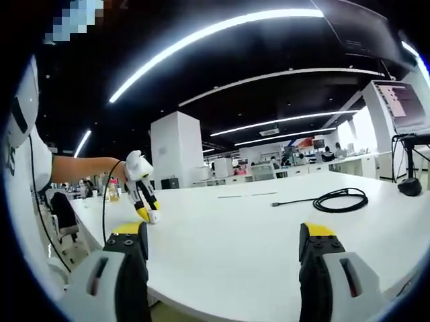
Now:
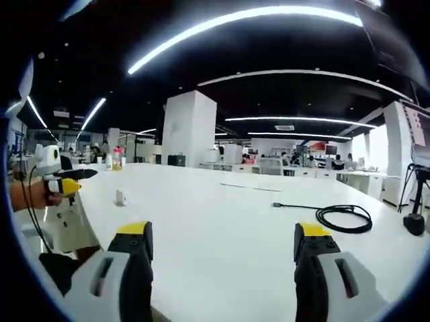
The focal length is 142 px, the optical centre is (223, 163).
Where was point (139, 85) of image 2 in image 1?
[122, 113]
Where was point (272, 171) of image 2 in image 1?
[265, 176]
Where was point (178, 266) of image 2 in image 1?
[197, 272]
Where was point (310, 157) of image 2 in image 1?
[300, 155]
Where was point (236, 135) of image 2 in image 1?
[223, 148]
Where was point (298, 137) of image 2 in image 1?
[284, 139]
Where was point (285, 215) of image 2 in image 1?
[284, 211]
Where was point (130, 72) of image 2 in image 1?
[111, 100]
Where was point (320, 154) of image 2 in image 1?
[309, 150]
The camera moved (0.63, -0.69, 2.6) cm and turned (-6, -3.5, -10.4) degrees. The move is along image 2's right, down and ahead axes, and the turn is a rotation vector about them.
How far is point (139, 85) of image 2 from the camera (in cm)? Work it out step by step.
Same point in image 1: (122, 113)
Lens distortion: too large to triangulate
Depth by eye ≈ 284.2 cm
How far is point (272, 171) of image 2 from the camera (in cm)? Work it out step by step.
Same point in image 1: (265, 176)
Lens distortion: small
Corrected for the turn = (265, 176) rotated by (6, 3.5, 10.4) degrees = (272, 170)
Disparity in y = 170 − 171 = -1 px, too small to triangulate
Depth by eye ≈ 226.6 cm
